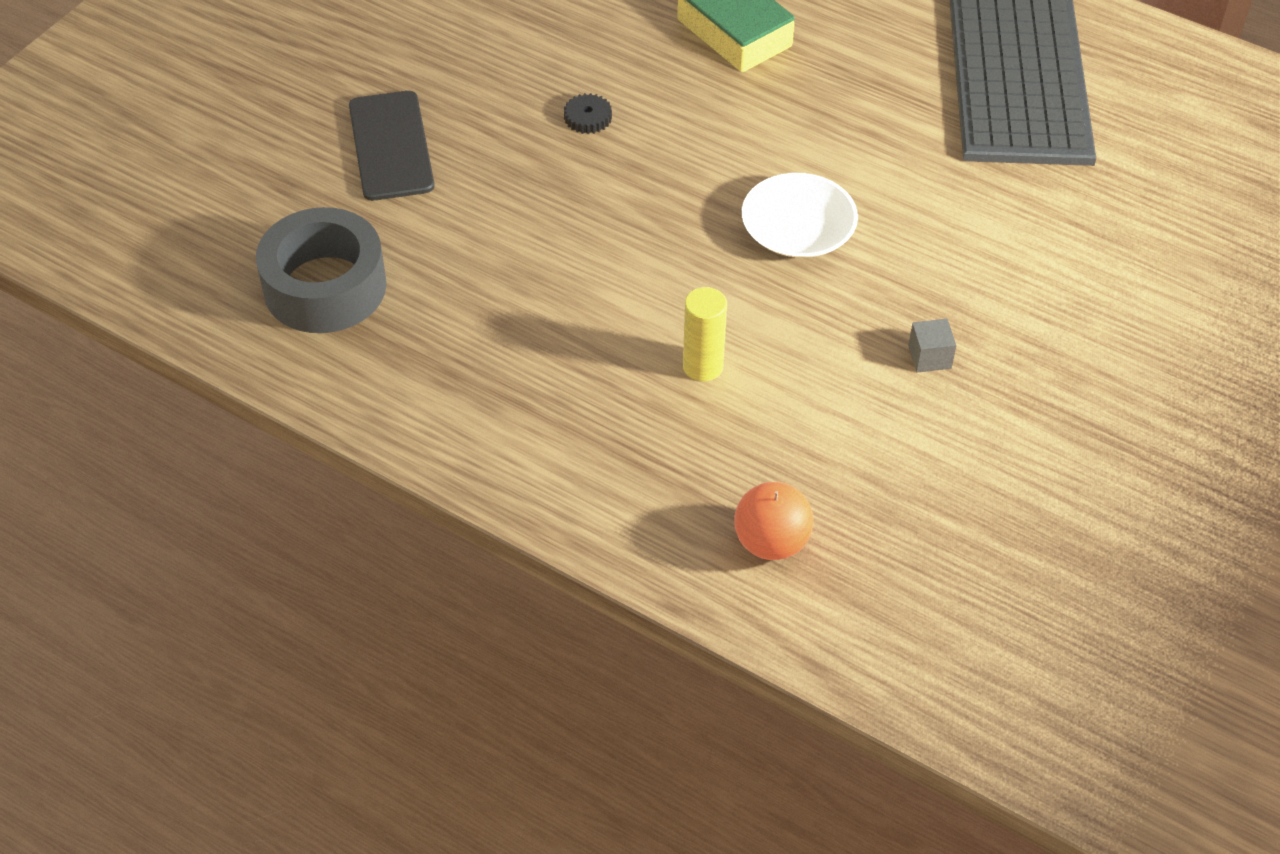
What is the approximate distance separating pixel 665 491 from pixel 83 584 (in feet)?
3.452

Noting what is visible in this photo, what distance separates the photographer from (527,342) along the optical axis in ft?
5.641

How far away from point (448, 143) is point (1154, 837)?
95.1 centimetres

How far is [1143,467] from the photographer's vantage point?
1635mm

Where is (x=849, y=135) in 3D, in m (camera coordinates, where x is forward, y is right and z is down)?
(1.890, 0.211, -0.294)

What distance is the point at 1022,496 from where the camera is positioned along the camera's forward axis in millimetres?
1615

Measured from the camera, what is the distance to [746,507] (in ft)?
5.063

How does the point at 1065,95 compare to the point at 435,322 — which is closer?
the point at 435,322

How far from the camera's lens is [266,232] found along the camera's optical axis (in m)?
1.737

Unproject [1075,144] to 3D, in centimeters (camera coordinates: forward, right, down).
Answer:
(185.9, 43.2, -28.0)

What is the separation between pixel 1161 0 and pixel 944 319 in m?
1.314

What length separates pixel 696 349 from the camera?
5.440 feet

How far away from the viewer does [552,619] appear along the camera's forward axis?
233.8cm

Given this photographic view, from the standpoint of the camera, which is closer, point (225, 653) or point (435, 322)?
point (435, 322)

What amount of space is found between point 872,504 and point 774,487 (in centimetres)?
10.9

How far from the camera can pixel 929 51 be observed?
6.458ft

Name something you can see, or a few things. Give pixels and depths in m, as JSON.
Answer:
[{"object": "phone", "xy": [391, 145], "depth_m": 1.866}, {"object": "cylinder", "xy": [704, 334], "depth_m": 1.640}]
